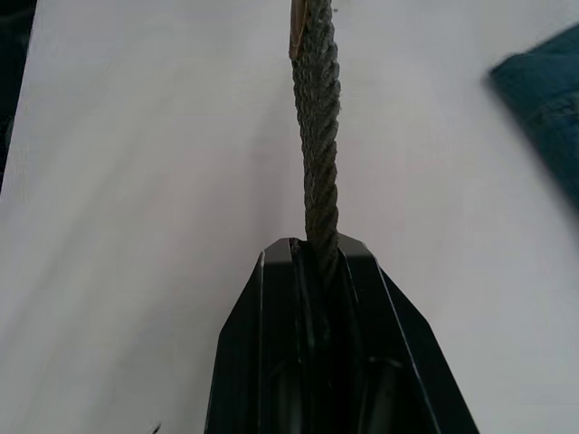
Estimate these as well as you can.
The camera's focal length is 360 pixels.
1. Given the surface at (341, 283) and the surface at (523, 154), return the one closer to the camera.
The surface at (341, 283)
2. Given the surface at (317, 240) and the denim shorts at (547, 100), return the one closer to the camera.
The surface at (317, 240)
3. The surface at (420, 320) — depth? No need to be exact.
6cm
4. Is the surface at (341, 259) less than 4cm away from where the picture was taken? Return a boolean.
False
